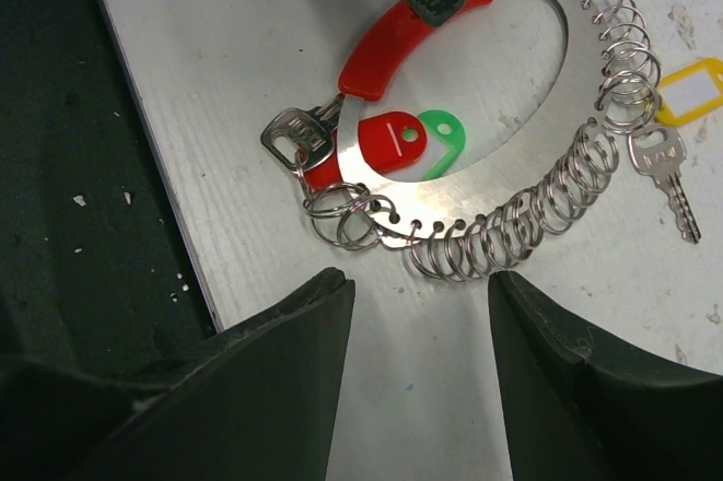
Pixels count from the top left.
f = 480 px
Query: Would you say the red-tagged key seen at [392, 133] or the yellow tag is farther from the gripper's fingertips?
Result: the yellow tag
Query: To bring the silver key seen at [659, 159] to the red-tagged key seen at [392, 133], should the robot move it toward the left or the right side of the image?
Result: left
